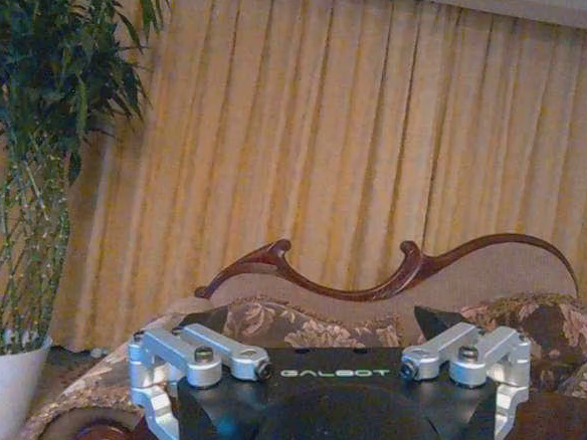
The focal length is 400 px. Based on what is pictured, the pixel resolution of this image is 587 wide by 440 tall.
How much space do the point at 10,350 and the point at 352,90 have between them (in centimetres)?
202.6

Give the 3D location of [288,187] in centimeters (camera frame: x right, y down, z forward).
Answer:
(-2.4, -18.4, 224.0)

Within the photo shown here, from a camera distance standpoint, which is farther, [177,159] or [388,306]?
[177,159]

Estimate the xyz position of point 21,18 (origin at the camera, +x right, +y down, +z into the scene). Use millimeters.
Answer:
(-960, -713, 1415)

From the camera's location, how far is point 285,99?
7.346 ft

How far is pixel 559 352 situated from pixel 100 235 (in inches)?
88.12

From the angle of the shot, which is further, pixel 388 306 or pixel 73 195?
pixel 73 195

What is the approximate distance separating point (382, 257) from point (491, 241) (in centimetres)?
62.1

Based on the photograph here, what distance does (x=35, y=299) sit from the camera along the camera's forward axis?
1.659 m

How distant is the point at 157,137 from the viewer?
7.334 ft

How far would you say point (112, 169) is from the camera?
221.5cm

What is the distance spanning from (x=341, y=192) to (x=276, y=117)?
55.9 cm

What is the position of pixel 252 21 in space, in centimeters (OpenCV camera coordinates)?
(-22.9, -112.4, 224.0)

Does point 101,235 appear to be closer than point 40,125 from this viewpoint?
No

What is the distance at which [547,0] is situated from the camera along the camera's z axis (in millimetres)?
1981

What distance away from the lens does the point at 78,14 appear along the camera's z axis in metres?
1.634

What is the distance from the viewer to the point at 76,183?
219.9cm

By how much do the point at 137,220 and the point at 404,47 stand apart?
180.2cm

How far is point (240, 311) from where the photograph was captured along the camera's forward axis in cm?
145.0

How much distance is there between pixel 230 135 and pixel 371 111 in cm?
81.0

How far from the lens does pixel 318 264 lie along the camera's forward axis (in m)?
2.256
